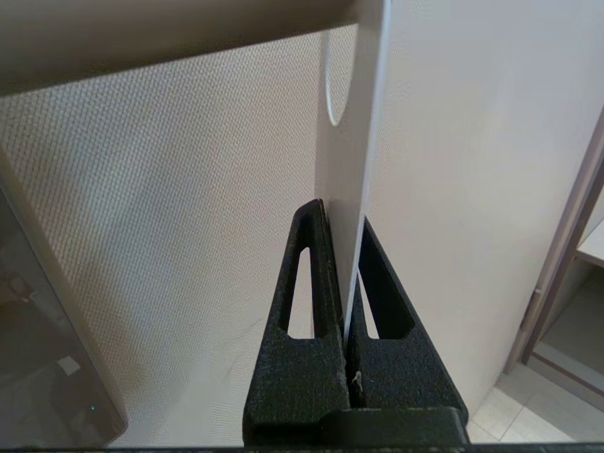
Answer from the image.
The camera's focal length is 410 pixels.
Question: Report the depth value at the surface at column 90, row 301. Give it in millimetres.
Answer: 184 mm

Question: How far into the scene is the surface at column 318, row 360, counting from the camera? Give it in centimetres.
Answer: 8 cm

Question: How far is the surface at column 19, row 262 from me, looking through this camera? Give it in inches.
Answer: 6 in

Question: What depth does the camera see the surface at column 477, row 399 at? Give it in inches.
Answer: 38 in

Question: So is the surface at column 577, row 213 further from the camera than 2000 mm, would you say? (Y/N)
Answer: N

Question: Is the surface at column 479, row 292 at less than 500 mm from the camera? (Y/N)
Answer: N

